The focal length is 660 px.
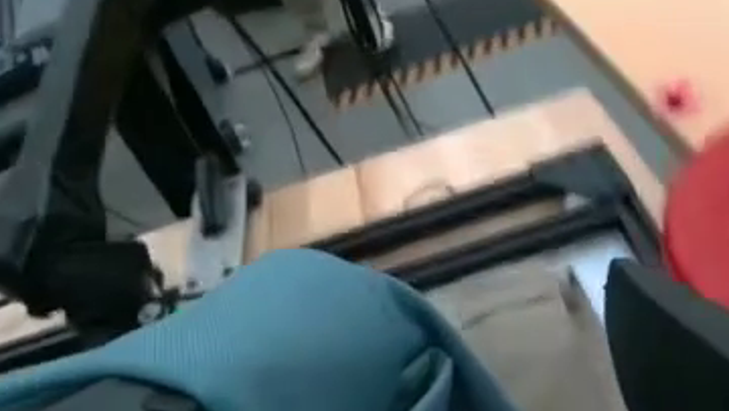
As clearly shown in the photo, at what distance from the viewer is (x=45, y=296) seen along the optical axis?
42.6 cm

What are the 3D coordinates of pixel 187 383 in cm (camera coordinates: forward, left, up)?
(6.5, 1.7, -1.7)

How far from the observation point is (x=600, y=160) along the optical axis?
48.8 cm

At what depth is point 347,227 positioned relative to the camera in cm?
55.5

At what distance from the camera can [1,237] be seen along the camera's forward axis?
1.332ft

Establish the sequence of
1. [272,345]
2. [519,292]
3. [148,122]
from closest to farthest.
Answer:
1. [272,345]
2. [519,292]
3. [148,122]

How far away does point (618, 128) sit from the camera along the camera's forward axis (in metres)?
0.54

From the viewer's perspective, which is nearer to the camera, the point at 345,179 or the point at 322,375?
the point at 322,375

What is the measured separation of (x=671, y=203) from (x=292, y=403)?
0.406 ft

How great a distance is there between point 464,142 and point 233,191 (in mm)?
215

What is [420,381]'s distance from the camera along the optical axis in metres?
0.11

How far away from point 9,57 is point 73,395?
866 mm

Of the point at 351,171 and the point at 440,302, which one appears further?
the point at 351,171

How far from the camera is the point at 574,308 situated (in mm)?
379

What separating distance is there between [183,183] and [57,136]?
46.0 cm

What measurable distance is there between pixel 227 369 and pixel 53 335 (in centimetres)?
52.9

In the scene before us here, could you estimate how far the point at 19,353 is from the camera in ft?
1.73

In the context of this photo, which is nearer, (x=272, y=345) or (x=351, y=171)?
(x=272, y=345)

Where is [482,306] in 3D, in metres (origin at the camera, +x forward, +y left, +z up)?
(0.388, -0.071, -0.060)

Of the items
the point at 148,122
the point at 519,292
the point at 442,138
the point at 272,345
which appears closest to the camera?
the point at 272,345

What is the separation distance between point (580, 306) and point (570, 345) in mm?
46

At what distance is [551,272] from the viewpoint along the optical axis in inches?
16.83

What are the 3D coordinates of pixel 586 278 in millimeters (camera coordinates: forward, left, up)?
(431, -149, -49)
